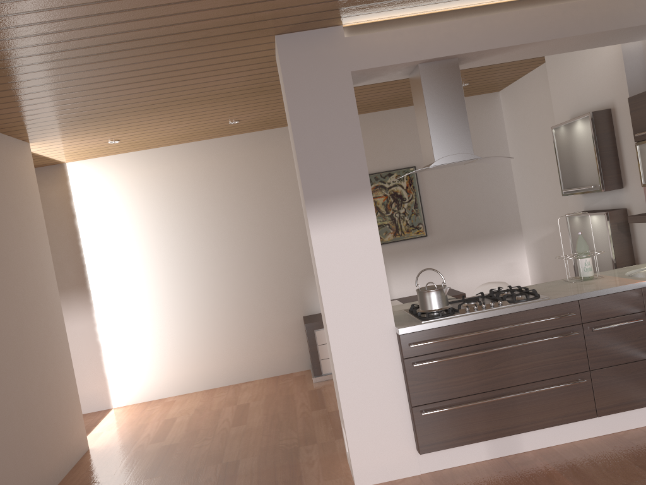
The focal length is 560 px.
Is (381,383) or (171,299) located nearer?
(381,383)

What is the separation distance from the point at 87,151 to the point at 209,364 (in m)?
2.57

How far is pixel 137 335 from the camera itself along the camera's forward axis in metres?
6.10

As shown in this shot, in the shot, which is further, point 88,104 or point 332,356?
point 88,104

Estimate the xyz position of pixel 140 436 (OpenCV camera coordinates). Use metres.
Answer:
(-1.63, 1.73, 4.98)

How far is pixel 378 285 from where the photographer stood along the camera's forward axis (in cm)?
331

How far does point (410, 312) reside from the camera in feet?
11.9

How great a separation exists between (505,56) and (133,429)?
14.7ft

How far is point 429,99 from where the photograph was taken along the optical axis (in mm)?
3388

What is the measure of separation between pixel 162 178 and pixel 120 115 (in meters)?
1.68

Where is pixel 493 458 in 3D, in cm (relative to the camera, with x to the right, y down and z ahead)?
(103, 131, 339)

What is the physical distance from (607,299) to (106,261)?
16.0 ft

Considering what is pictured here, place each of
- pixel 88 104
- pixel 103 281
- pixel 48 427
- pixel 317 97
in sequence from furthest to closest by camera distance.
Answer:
pixel 103 281 > pixel 48 427 > pixel 88 104 > pixel 317 97

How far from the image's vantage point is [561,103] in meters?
4.81

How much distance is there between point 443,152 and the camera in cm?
340

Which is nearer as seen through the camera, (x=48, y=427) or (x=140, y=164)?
(x=48, y=427)

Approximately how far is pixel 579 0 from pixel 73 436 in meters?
4.91

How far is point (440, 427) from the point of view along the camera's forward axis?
3.28 metres

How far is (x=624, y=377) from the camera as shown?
3360 millimetres

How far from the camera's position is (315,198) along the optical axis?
3.27 meters

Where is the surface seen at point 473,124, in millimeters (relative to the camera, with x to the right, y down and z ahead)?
(1703, -1339, 6331)

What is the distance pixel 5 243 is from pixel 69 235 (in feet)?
6.51

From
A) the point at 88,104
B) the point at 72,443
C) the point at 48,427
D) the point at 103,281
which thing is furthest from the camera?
the point at 103,281
